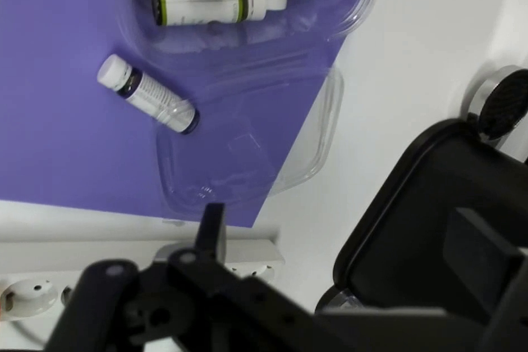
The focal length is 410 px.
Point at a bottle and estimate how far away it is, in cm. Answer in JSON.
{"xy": [125, 79], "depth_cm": 28.8}
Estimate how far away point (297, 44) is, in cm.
36.7
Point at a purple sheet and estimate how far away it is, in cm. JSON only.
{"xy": [63, 149], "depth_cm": 31.4}
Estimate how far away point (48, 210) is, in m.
0.334
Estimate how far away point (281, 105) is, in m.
0.392
